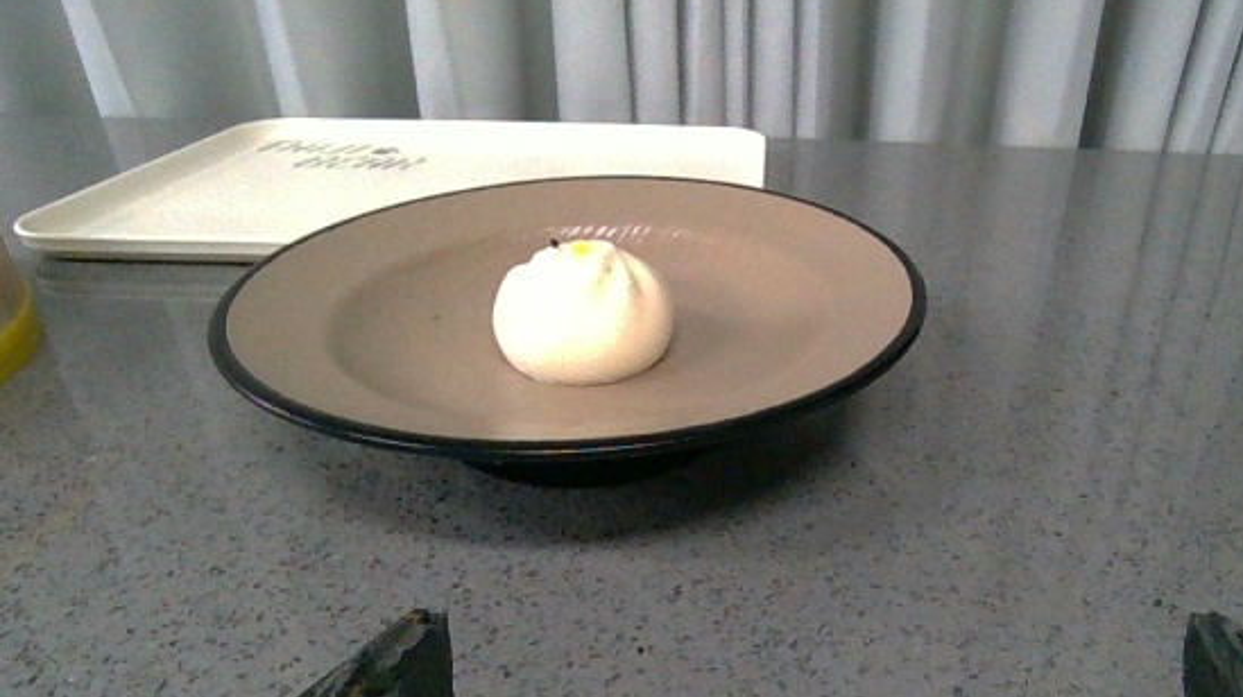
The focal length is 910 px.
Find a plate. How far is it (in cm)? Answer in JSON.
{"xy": [354, 333], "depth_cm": 30.3}
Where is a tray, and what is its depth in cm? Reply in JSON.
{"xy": [259, 186], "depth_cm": 55.7}
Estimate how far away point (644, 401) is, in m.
0.290
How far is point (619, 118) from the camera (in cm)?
70.0
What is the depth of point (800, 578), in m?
0.242
